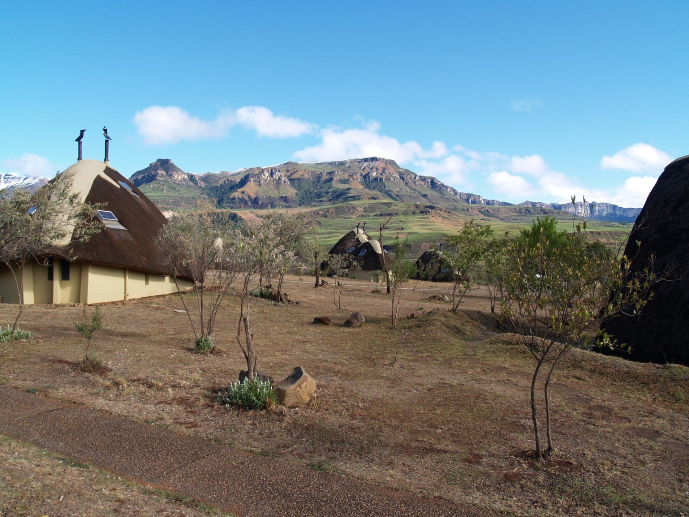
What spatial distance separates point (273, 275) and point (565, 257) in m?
7.23

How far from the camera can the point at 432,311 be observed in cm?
2272

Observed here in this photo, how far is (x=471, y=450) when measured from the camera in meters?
7.05

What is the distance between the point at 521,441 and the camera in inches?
295

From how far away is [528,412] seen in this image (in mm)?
9055

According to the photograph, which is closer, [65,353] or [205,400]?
[205,400]

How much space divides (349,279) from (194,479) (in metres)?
46.0

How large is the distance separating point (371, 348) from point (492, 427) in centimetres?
781

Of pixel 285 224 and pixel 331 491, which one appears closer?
pixel 331 491

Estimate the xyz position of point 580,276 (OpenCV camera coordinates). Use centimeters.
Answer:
(321, 24, 626)

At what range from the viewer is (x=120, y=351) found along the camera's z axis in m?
12.7

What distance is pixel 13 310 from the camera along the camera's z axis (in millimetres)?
18922

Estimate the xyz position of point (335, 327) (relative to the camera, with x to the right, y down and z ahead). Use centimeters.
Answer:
(-38, 297, 1984)

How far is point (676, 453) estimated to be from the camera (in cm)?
717

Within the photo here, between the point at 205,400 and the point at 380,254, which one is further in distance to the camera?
the point at 380,254

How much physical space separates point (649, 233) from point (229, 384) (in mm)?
15595

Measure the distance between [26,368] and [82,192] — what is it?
52.0 ft

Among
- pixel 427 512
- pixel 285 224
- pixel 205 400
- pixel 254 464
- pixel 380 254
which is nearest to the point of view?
pixel 427 512

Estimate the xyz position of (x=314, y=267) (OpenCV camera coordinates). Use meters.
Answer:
(-2.61, 0.77, 40.12)

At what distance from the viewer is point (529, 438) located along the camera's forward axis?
7.62 meters

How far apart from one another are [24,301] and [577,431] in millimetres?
23099

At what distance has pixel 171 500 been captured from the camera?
5191mm

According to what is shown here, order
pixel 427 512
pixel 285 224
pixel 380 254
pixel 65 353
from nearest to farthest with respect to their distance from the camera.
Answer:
pixel 427 512 → pixel 65 353 → pixel 285 224 → pixel 380 254
